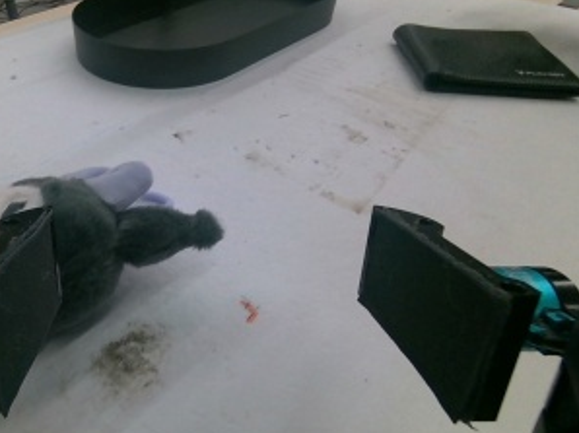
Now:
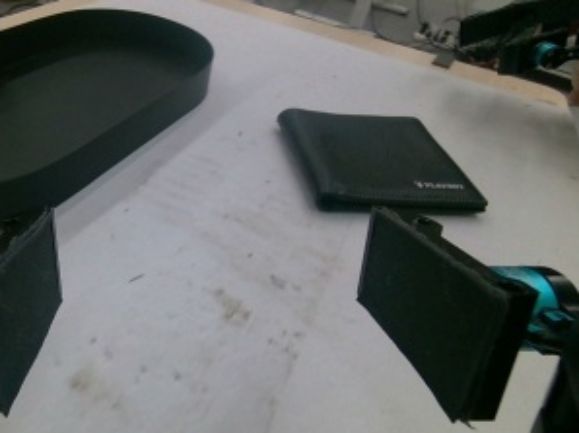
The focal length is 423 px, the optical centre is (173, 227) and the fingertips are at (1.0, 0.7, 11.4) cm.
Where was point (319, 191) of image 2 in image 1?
[427, 73]
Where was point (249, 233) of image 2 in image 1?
[367, 99]
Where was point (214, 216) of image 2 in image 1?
[340, 89]
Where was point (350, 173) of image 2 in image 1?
[457, 64]
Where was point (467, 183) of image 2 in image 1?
[568, 73]
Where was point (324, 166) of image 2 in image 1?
[433, 59]
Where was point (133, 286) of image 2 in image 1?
[282, 119]
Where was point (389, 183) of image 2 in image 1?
[492, 71]
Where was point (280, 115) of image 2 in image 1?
[396, 31]
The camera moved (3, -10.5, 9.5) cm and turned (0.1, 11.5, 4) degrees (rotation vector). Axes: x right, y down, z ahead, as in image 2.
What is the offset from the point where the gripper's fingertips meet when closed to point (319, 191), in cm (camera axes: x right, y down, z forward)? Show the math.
Same point in image 1: (427, 73)
Lens distortion: small
With the camera's turn undone = (427, 73) rotated by (-0.1, -11.5, -4) degrees = (313, 74)
Parallax in y = 74 − 191 = -117 px
Pixels from centre = 74 − 227 = -153 px
Depth = (focal length × move down − pixels from centre × move ahead) ÷ parallax = (423 × (-10.5) − (-153) × 9.5) ÷ (-117) = (-4441.5 − (-1453.5)) ÷ (-117) = -2988 ÷ (-117) = 25.5 cm
Right of the camera = (x − centre x) × depth ÷ focal length = (319 − 173) × 25.5 ÷ 423 = 8.8 cm
Down from the camera = (y − centre y) × depth ÷ focal length = (191 − 227) × 25.5 ÷ 423 = -2.2 cm
From the fingertips = (right, down, depth) − fingertips = (8.8, -2.2, 25.5) − (1.0, 0.7, 11.4) = (7.8, -2.9, 14.1) cm
Between the fingers? no
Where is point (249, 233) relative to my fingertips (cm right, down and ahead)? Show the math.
Same point in image 1: (367, 99)
Lens distortion: small
With the camera's turn undone = (367, 99) rotated by (-0.1, -11.5, -4) degrees = (263, 99)
Parallax in y = 99 − 233 = -134 px
Pixels from centre = 99 − 227 = -128 px
Depth = (focal length × move down − pixels from centre × move ahead) ÷ parallax = (423 × (-10.5) − (-128) × 9.5) ÷ (-134) = (-4441.5 − (-1216)) ÷ (-134) = -3225.5 ÷ (-134) = 24.1 cm
Right of the camera = (x − centre x) × depth ÷ focal length = (249 − 173) × 24.1 ÷ 423 = 4.3 cm
Down from the camera = (y − centre y) × depth ÷ focal length = (233 − 227) × 24.1 ÷ 423 = 0.3 cm
From the fingertips = (right, down, depth) − fingertips = (4.3, 0.3, 24.1) − (1.0, 0.7, 11.4) = (3.3, -0.4, 12.7) cm
Between the fingers? no
